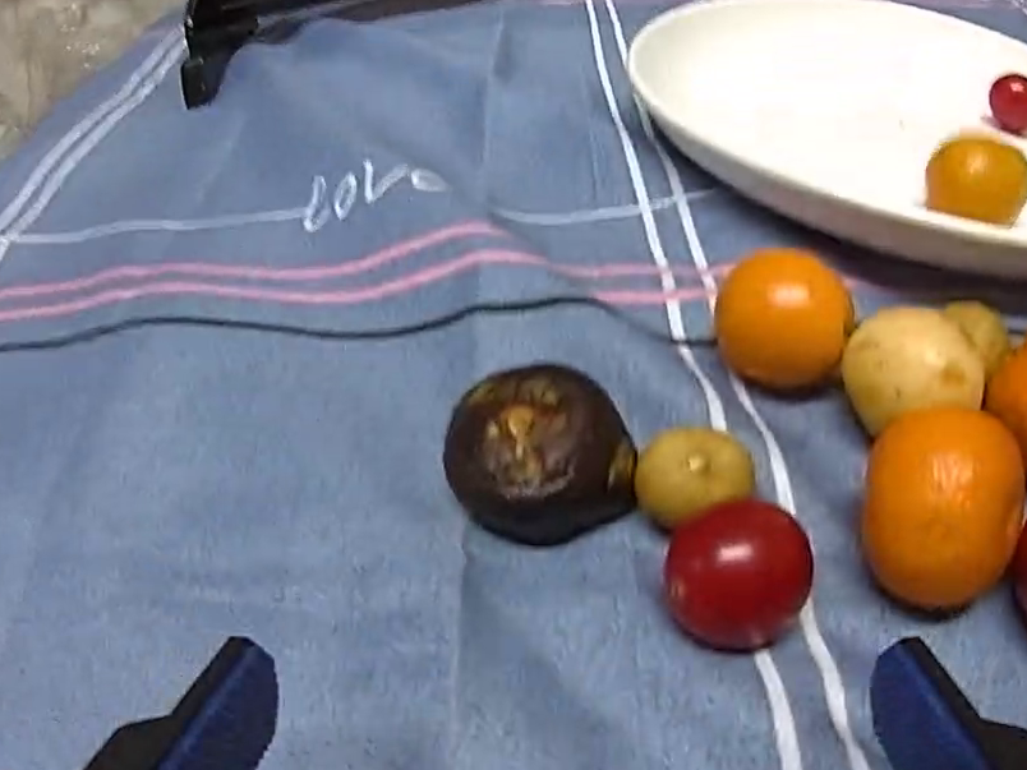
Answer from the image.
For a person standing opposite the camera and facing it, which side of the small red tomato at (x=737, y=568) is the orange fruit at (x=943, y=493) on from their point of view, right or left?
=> left
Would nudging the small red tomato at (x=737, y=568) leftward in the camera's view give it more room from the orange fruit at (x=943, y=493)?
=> yes
